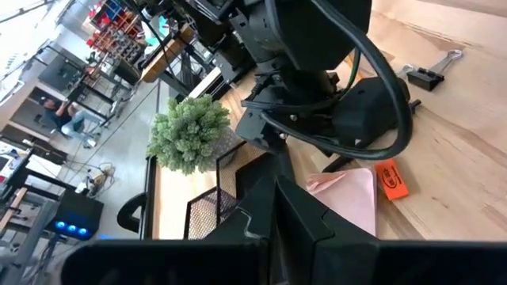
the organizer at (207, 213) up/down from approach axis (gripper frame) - 122 millimeters down
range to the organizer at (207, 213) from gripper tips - 209 millimeters
